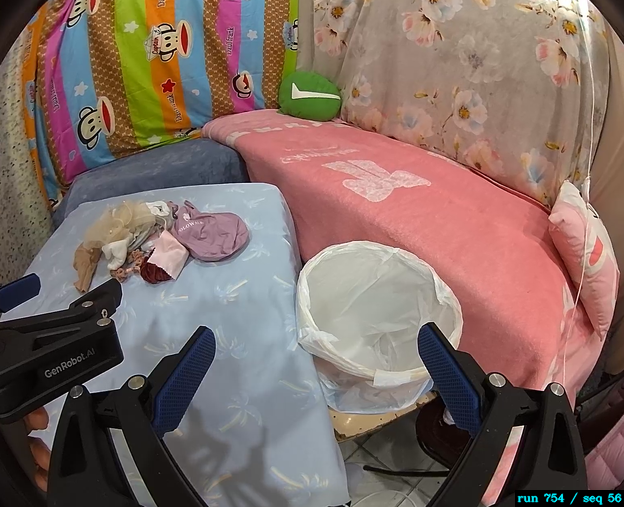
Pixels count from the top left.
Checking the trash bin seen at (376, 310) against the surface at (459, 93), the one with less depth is the trash bin seen at (376, 310).
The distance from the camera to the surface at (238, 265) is 15 in.
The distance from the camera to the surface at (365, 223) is 19 in.
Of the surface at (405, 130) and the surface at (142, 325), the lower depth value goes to the surface at (142, 325).
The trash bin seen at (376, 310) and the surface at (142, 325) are 17 in apart.
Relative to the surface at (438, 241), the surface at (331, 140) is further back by 18 in.
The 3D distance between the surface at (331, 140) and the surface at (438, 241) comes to 24 in.
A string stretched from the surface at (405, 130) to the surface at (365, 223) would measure 31 in.
